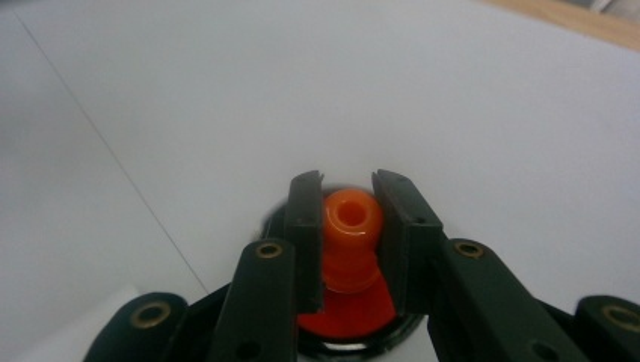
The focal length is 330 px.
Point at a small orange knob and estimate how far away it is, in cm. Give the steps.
Location: (352, 207)
Edges: (349, 293), (355, 189)
Size in pixels = √((355 − 349)² + (293 − 189)²) = 104 px
True size ≈ 3.0 cm
Distance = focal length × true size ÷ size in pixels = 330 × 3.0 ÷ 104 = 9.5 cm
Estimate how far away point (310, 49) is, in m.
0.230
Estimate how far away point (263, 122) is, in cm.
18.4
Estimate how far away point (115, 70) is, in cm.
21.9
